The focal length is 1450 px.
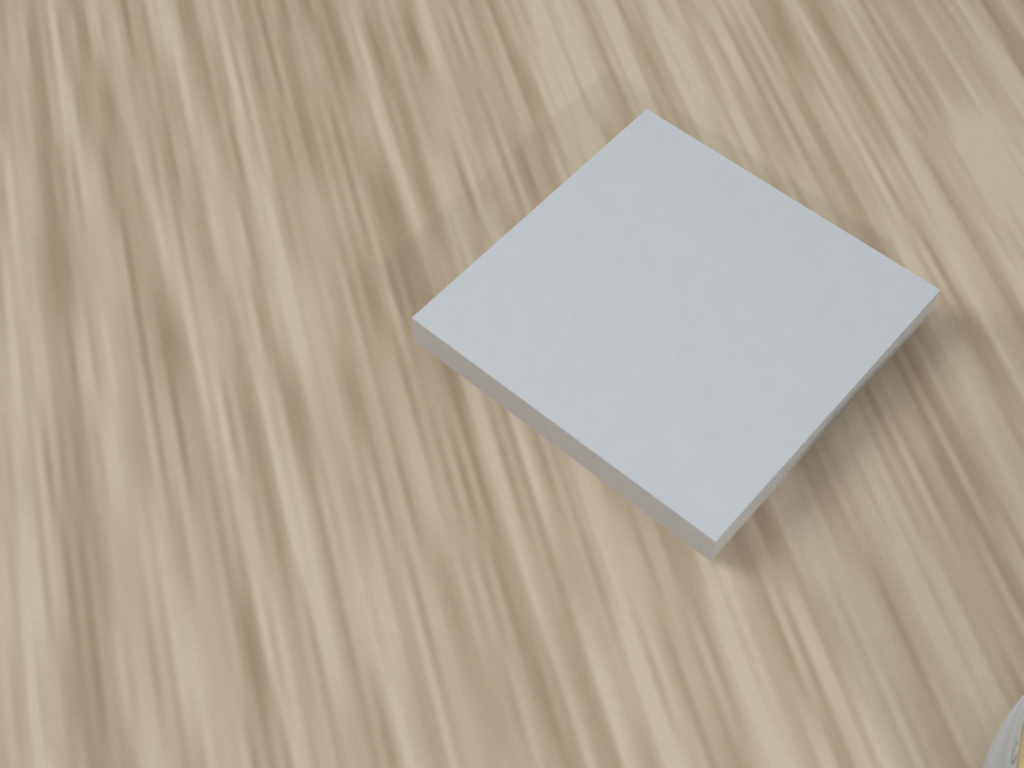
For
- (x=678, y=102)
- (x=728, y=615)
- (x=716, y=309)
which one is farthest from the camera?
(x=678, y=102)

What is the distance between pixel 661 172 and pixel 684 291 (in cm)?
3.4

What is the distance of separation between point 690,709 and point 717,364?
7.2 cm

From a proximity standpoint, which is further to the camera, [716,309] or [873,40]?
[873,40]

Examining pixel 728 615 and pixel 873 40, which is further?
pixel 873 40

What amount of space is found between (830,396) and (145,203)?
0.526ft

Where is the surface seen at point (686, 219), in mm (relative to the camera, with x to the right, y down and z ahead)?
(39, -36, 321)

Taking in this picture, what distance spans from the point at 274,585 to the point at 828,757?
0.109m

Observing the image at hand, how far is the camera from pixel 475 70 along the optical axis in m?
0.358

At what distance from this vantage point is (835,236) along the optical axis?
318 mm

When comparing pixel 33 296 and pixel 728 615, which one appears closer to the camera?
pixel 728 615

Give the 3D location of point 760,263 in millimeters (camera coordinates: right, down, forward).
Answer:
(54, -26, 314)

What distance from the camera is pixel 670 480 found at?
285 millimetres

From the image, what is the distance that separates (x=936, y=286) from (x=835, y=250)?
0.025 metres

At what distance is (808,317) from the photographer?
30.6 centimetres

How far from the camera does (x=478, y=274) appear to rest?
1.026 feet

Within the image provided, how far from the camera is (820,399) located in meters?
0.295

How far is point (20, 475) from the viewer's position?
0.295 meters

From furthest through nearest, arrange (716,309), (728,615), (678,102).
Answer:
1. (678,102)
2. (716,309)
3. (728,615)

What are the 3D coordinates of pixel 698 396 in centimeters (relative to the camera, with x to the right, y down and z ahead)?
(3.8, 0.3, 29.6)

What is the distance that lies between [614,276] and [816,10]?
10.7cm

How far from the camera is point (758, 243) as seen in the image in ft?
1.041

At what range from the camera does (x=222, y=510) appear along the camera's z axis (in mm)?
291
